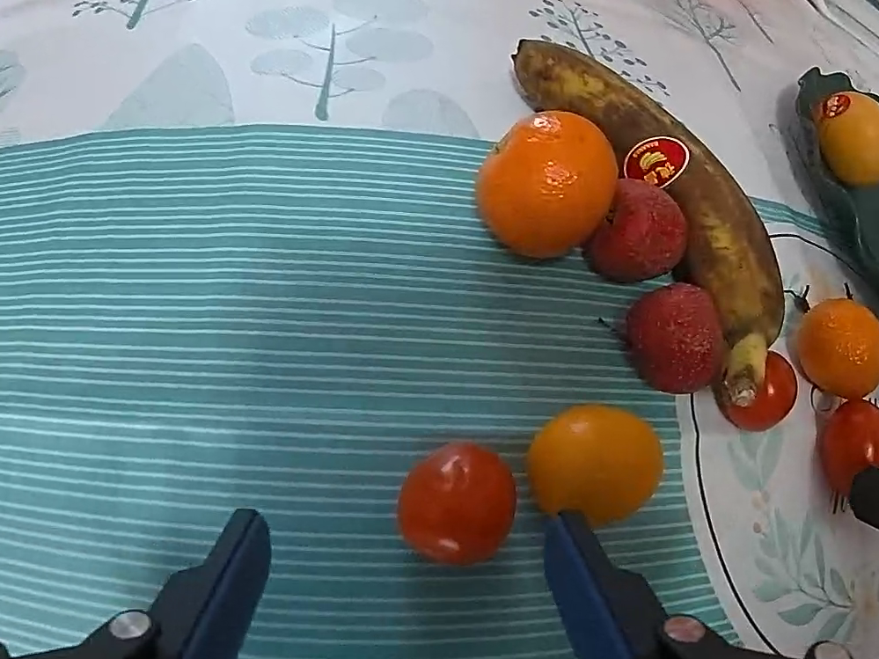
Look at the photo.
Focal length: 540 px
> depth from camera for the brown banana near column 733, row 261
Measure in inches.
About 5.6in.
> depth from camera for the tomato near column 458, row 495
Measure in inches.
About 4.8in.
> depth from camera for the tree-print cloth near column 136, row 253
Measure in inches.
About 6.1in.
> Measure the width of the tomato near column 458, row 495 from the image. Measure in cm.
It's about 2.8cm across.
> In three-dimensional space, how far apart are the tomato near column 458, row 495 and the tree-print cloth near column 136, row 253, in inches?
They're about 4.9in apart.
